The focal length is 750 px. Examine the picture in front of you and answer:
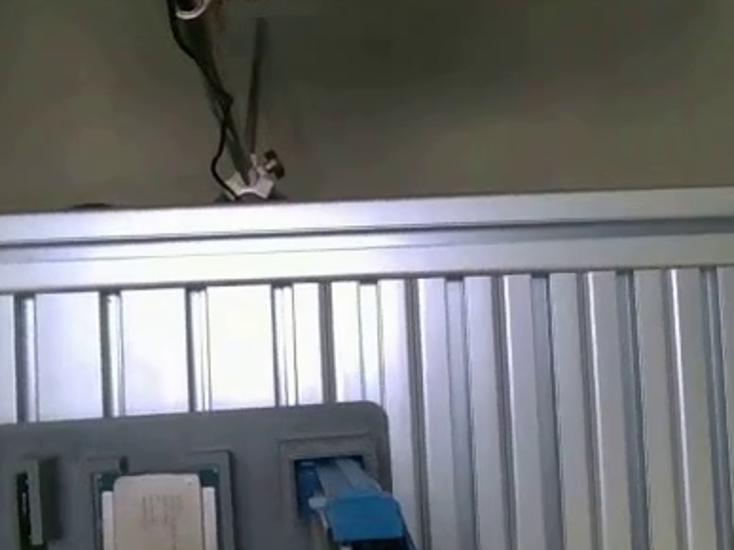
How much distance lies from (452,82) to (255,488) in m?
1.074

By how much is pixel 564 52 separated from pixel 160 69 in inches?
26.69

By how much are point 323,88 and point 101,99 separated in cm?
36.6

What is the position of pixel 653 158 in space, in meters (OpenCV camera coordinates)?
(0.476, -0.192, 1.302)

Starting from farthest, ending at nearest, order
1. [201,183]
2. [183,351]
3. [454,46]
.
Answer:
[454,46], [201,183], [183,351]

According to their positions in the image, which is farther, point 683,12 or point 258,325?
point 683,12

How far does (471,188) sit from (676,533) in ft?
3.146

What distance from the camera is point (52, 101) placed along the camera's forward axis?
4.008 ft

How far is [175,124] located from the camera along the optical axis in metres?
1.234

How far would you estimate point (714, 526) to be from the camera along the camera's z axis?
34.1 cm

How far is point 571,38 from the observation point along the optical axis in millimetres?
1328

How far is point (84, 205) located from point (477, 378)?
3.314ft

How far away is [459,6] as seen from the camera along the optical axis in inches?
51.90

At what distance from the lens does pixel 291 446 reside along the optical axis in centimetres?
31.4

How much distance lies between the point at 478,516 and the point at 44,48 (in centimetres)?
118.2

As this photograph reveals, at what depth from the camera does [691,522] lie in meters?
0.340

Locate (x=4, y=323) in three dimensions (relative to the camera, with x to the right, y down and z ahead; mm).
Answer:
(-165, 22, 328)

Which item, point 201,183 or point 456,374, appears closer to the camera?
point 456,374

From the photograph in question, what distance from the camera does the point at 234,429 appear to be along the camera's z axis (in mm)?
320

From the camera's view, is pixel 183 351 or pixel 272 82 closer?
pixel 183 351

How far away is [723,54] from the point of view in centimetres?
135.3

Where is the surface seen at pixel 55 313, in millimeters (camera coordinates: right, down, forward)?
(-142, 18, 331)

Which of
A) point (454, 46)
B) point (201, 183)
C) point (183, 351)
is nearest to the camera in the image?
point (183, 351)
